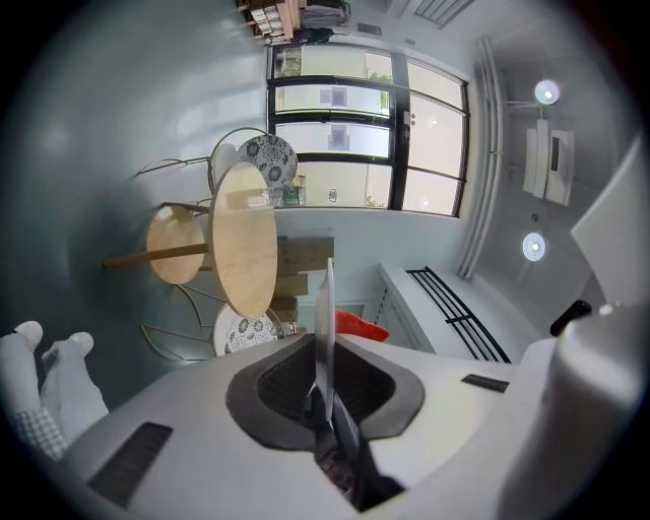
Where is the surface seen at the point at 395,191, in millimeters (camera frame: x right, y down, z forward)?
(1494, -1392, 2765)

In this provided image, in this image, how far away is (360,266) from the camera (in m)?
3.151

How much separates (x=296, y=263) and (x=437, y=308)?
266.1 cm

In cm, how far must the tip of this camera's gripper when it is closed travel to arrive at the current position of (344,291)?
343.8

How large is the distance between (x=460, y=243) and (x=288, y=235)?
3.993 meters

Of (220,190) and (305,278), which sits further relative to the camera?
(305,278)

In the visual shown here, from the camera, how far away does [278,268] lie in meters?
2.909

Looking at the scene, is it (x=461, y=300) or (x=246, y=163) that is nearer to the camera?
(x=246, y=163)

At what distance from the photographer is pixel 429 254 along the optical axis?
3.067 metres

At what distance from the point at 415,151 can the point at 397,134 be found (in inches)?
20.24

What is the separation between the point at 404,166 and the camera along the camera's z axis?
2528mm

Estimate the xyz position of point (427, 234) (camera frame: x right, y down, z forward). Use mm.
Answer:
(2254, -561, 2876)

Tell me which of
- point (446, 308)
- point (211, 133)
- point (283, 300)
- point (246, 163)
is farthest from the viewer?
point (283, 300)

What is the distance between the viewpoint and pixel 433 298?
2428 mm

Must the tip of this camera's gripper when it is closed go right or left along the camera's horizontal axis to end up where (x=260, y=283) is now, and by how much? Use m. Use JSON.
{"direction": "left", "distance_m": 0.244}

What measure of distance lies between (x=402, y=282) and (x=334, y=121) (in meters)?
3.183

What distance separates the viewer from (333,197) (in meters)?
0.649

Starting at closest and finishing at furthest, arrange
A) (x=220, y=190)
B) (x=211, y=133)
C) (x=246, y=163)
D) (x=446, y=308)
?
1. (x=220, y=190)
2. (x=246, y=163)
3. (x=211, y=133)
4. (x=446, y=308)

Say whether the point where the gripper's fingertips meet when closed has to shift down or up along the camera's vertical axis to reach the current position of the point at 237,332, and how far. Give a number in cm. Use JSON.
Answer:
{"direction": "down", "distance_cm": 35.5}

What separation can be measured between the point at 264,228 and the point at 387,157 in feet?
9.935

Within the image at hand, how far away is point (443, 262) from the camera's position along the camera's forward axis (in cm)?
316.8

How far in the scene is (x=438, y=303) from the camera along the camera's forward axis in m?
2.300

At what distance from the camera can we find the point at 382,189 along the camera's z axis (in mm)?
2807

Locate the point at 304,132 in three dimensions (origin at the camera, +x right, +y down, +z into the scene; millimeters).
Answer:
(-311, -2314, 2292)

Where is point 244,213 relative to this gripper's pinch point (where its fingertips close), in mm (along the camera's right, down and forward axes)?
(-249, -199, 331)

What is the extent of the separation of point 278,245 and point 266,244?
6.778ft

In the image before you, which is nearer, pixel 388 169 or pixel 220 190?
pixel 220 190
